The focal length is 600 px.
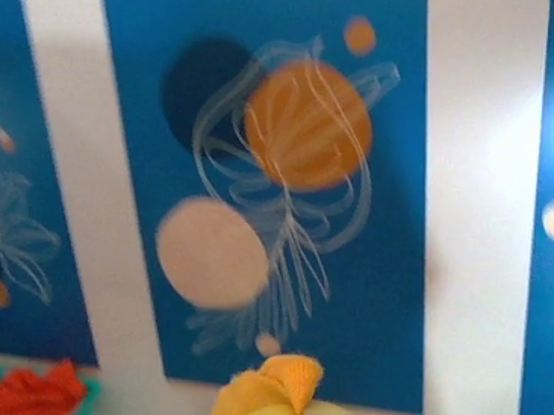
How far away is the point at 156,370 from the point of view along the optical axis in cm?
96.3

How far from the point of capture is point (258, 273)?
836 mm

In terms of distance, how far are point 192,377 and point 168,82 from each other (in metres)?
0.462

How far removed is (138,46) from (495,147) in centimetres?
46.5

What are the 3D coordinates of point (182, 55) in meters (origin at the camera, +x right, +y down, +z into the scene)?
(-0.120, -0.194, 0.766)

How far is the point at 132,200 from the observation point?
0.868 m

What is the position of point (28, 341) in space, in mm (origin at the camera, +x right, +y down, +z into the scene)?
(-435, 234, 1039)

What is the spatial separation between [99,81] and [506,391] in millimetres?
685

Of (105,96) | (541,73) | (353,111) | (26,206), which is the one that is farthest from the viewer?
(26,206)

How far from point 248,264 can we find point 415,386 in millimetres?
286

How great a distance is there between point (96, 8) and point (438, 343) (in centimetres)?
62.8

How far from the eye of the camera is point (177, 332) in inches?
36.31

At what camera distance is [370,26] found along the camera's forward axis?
2.219 feet

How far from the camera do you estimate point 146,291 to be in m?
0.916

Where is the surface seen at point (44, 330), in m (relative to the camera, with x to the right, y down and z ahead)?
(-0.397, 0.211, 1.017)

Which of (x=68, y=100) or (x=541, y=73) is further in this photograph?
(x=68, y=100)

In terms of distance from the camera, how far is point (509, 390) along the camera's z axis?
0.764m

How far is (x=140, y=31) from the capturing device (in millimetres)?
775

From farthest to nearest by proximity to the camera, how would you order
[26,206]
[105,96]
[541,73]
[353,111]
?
1. [26,206]
2. [105,96]
3. [353,111]
4. [541,73]

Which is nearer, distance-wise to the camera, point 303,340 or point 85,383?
point 303,340

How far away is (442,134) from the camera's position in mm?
687

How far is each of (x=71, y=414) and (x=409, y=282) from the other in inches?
22.57

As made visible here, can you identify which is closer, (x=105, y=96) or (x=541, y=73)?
(x=541, y=73)
